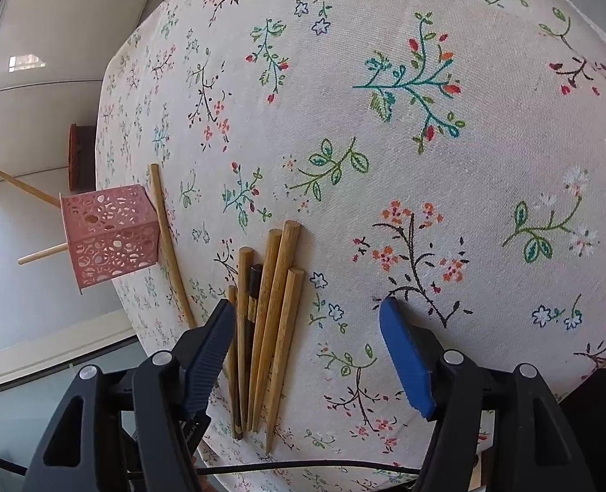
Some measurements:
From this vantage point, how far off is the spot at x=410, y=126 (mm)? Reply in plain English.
Measured from the camera, the spot at x=410, y=126 is 89 millimeters away.
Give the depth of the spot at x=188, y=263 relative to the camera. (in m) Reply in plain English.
Looking through the camera, the spot at x=188, y=263 is about 0.225 meters away.
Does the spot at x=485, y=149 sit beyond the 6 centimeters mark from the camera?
Yes.
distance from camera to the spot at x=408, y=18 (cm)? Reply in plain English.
The camera sees the spot at x=408, y=18 at a depth of 7.4 centimeters.
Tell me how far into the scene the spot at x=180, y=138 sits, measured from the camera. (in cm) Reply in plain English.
The z-distance from the camera to the spot at x=180, y=138 is 19.2 centimeters.
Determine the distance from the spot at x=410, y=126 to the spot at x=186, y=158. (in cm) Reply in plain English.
Going straight from the spot at x=410, y=126 to the spot at x=186, y=158 covers 16.7 centimeters.
